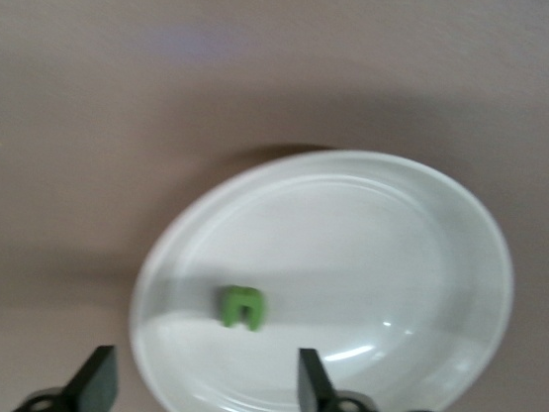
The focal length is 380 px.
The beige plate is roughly 0.19 m across.
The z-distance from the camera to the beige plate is 0.20 m.
